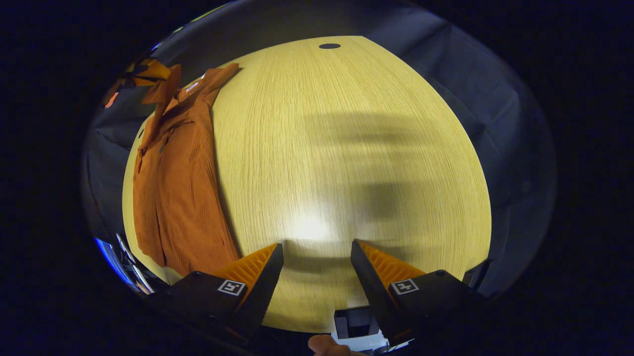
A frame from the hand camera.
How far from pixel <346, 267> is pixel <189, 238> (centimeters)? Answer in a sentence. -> distance from pixel <189, 238> to pixel <346, 267> is roughly 21.9 centimeters
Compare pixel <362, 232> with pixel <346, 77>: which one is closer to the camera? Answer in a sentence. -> Comparing pixel <362, 232> and pixel <346, 77>, the smaller distance from the camera belongs to pixel <362, 232>.
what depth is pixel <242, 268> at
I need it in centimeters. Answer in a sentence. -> The camera is separated from pixel <242, 268> by 8.8 centimeters.
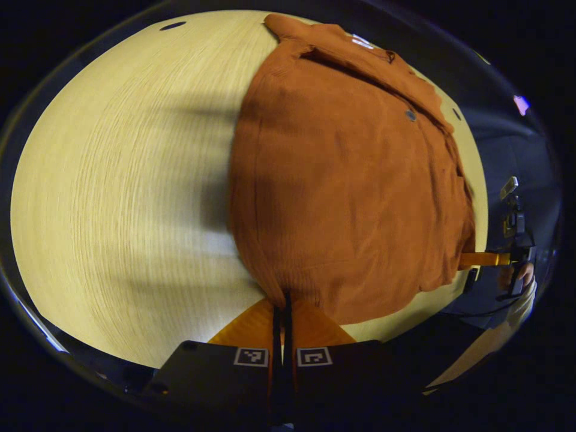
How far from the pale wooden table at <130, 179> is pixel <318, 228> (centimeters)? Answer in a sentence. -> distance from pixel <318, 228> to the pale wooden table at <130, 179> is roughly 15.4 centimeters
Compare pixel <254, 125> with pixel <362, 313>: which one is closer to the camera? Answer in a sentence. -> Comparing pixel <254, 125> and pixel <362, 313>, the smaller distance from the camera belongs to pixel <254, 125>.
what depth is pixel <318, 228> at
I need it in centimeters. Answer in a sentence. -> The camera is separated from pixel <318, 228> by 15.0 centimeters.
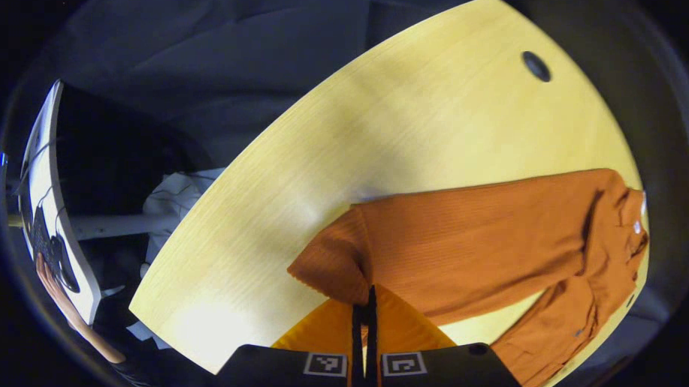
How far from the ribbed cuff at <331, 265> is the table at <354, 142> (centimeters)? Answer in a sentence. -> distance from the table at <354, 142> to the ribbed cuff at <331, 265> is roughly 10.6 centimeters
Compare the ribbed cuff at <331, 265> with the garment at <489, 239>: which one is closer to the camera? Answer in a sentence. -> Comparing the ribbed cuff at <331, 265> and the garment at <489, 239>, the smaller distance from the camera belongs to the ribbed cuff.
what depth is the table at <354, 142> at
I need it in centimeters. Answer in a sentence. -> The camera is separated from the table at <354, 142> by 18.4 centimeters.
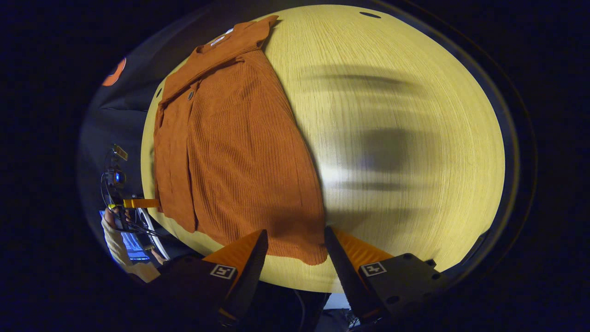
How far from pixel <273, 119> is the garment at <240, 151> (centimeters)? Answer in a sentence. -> distance from the garment at <240, 151> to pixel <273, 119> is roughly 5.9 centimeters
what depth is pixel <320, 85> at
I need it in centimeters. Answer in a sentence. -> The camera is separated from pixel <320, 85> by 14.1 centimeters.
